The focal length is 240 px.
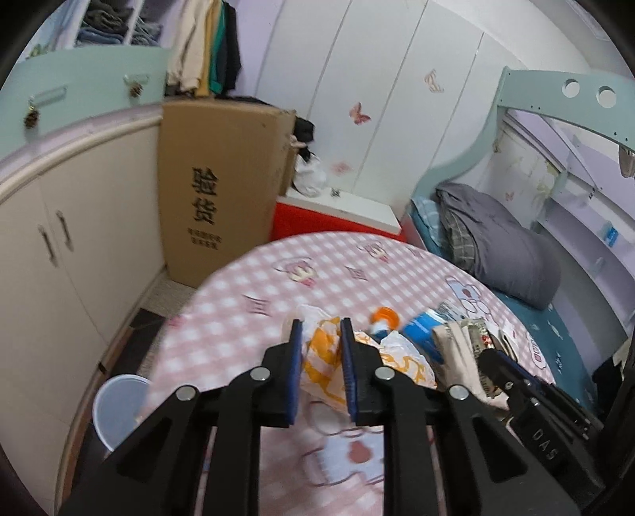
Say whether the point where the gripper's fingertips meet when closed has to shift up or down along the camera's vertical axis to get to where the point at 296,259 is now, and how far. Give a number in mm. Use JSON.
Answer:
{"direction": "up", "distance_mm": 42}

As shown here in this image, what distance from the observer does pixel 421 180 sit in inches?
54.41

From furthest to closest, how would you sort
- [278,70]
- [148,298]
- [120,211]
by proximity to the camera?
1. [278,70]
2. [148,298]
3. [120,211]

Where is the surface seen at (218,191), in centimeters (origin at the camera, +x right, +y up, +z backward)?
(-35.6, 25.8, -77.9)

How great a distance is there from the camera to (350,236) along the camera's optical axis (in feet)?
1.29

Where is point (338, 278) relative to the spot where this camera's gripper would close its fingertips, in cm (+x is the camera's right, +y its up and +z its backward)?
(2.4, 1.8, -17.2)

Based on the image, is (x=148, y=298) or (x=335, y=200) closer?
(x=148, y=298)

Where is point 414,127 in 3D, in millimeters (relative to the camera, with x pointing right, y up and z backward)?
(560, 807, -1194)

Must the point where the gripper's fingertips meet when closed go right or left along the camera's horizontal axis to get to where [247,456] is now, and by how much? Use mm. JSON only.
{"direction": "left", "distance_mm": 16}

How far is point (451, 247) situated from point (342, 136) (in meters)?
0.86

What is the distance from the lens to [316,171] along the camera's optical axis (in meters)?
1.21

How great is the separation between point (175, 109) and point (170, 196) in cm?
33.9

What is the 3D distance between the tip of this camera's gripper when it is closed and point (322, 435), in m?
0.10

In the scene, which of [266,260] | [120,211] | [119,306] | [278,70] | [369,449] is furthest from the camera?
[278,70]

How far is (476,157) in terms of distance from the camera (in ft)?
3.97

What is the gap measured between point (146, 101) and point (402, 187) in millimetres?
1454

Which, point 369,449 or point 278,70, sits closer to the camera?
point 369,449

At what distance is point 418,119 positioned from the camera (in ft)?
3.81

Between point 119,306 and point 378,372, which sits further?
point 119,306

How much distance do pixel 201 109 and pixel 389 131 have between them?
1.05m

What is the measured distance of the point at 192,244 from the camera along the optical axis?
0.92m

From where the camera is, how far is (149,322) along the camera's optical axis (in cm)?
84.7

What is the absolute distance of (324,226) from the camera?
1.26m

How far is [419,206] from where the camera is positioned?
1.39 m

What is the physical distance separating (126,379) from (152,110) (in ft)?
3.12

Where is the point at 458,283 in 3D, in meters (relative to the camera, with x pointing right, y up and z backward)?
(0.245, -0.032, -0.381)

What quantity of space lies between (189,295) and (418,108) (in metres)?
1.58
